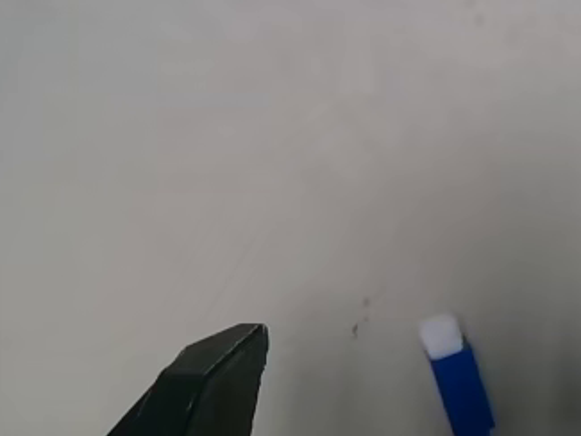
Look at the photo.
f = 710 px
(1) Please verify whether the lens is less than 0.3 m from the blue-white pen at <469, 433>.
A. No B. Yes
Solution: B
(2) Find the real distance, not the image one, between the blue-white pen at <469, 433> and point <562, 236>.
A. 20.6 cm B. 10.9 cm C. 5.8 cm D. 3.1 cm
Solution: C
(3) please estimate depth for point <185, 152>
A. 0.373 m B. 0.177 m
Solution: B
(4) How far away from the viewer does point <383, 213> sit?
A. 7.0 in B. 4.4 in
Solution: A
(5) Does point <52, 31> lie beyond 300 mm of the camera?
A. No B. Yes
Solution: A
